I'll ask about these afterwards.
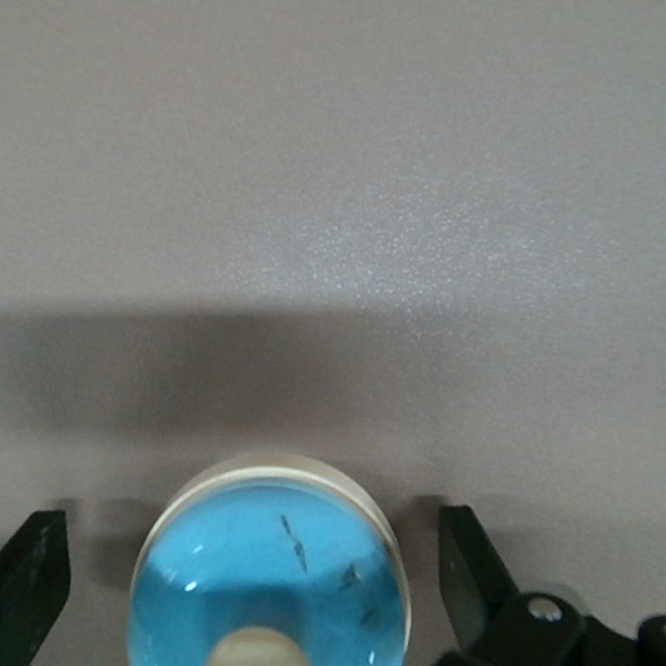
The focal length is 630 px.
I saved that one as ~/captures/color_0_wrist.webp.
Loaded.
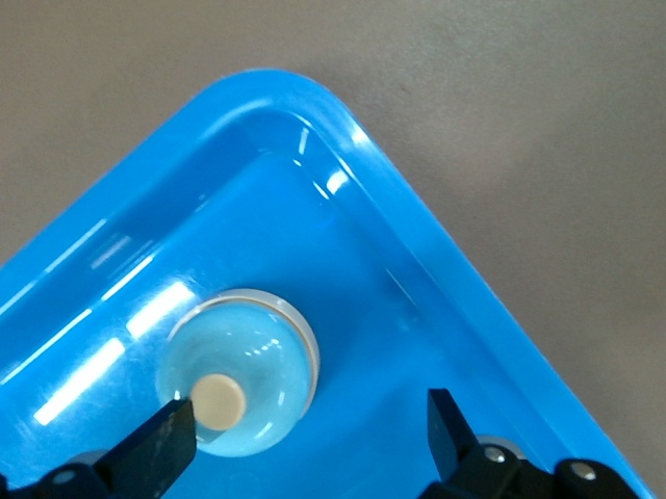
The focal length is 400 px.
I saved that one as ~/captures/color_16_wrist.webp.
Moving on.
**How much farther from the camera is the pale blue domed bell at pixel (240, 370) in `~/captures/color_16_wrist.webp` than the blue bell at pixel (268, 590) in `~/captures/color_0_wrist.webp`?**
2.5 centimetres

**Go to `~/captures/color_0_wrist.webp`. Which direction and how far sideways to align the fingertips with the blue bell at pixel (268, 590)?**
Right by 0.6 centimetres

